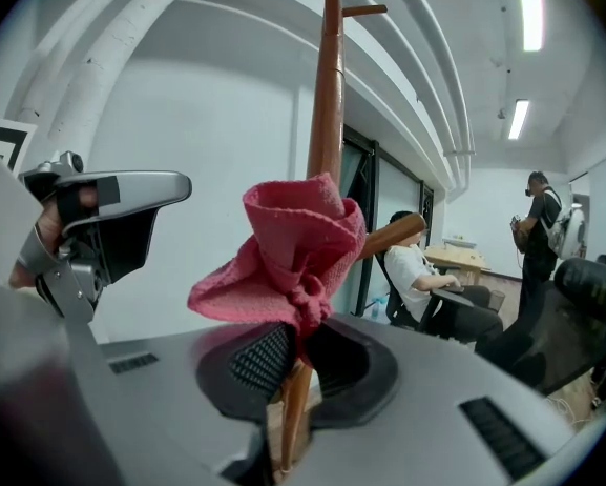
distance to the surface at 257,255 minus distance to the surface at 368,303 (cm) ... -142.4
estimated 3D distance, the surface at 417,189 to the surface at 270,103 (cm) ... 243.4
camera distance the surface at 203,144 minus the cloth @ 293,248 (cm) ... 26.6
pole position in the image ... 328,93
